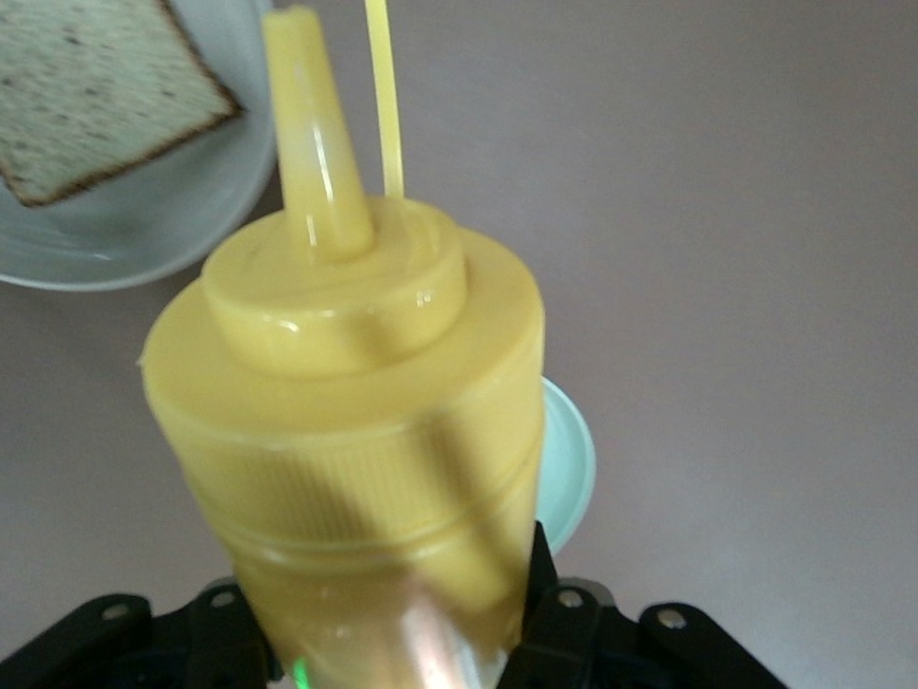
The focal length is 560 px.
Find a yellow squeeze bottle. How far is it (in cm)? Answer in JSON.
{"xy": [342, 376], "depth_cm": 6.9}
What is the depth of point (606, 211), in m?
0.33
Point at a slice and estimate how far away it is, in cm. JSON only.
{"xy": [106, 85], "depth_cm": 24.1}
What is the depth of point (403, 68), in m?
0.28
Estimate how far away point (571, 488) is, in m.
0.39
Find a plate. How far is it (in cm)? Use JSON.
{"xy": [568, 452], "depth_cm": 37.7}
